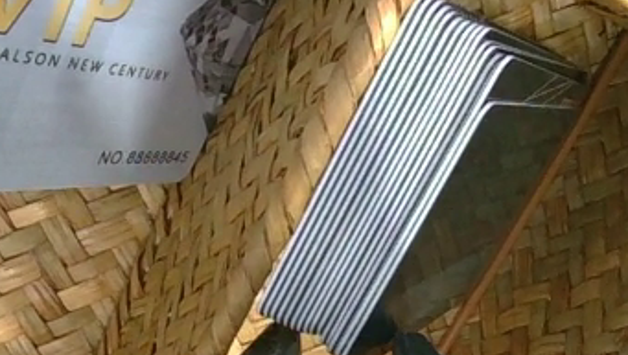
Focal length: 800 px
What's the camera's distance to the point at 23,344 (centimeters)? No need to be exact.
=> 18
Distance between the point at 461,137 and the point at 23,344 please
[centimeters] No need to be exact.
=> 12
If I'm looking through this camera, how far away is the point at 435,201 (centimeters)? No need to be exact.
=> 12
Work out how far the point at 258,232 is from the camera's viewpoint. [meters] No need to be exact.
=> 0.12
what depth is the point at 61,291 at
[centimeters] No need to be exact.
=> 18
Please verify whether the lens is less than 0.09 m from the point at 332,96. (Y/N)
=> N
